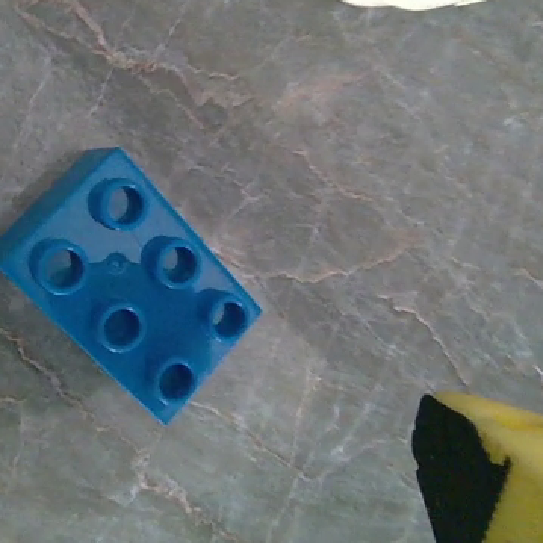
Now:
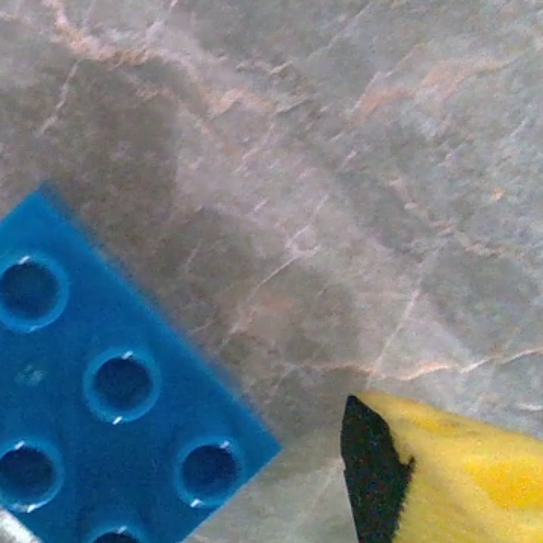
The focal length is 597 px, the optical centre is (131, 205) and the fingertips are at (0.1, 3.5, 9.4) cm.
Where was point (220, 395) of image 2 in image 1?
[230, 276]
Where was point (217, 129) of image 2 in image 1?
[198, 116]
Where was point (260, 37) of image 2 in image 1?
[222, 57]
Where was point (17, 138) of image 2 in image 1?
[72, 120]
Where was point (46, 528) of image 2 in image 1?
[129, 370]
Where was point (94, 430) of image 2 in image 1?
[157, 299]
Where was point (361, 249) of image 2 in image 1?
[284, 195]
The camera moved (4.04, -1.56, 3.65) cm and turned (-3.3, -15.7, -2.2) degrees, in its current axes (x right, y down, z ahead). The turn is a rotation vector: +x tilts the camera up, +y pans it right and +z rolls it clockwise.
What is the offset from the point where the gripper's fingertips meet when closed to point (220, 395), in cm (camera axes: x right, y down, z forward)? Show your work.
Match in image 1: (230, 276)
Lens distortion: small
Without the rotation = (230, 276) rotated by (3.3, 15.7, 2.2) degrees = (407, 253)
Disparity in x = 407 - 220 = 187 px
Pixels from centre = 407 - 131 = 276 px
Depth = (focal length · move right - pixels from centre · move ahead) / disparity = (597 · 4.04 - 276 · 3.65) / 187 = (2411.88 - 1007.4) / 187 = 1404.48 / 187 = 7.5 cm
Right of the camera = (x - centre x) · depth / focal length = (220 - 131) · 7.5 / 597 = 1.1 cm
Down from the camera = (y - centre y) · depth / focal length = (395 - 205) · 7.5 / 597 = 2.4 cm
Offset = (right, down, depth) - fingertips = (1.1, 2.4, 7.5) - (0.1, 3.5, 9.4) = (1.0, -1.1, -1.9) cm
If I closed now, would that point be between the fingertips? maybe
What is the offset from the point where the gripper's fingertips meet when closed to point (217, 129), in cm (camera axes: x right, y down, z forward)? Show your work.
Match in image 1: (198, 116)
Lens distortion: small
Without the rotation = (198, 116) rotated by (3.3, 15.7, 2.2) degrees = (380, 79)
Disparity in x = 380 - 217 = 163 px
Pixels from centre = 380 - 131 = 249 px
Depth = (focal length · move right - pixels from centre · move ahead) / disparity = (597 · 4.04 - 249 · 3.65) / 163 = (2411.88 - 908.85) / 163 = 1503.03 / 163 = 9.2 cm
Right of the camera = (x - centre x) · depth / focal length = (217 - 131) · 9.2 / 597 = 1.3 cm
Down from the camera = (y - centre y) · depth / focal length = (129 - 205) · 9.2 / 597 = -1.2 cm
Offset = (right, down, depth) - fingertips = (1.3, -1.2, 9.2) - (0.1, 3.5, 9.4) = (1.2, -4.7, -0.2) cm
If I closed now, would that point be between the fingertips? no
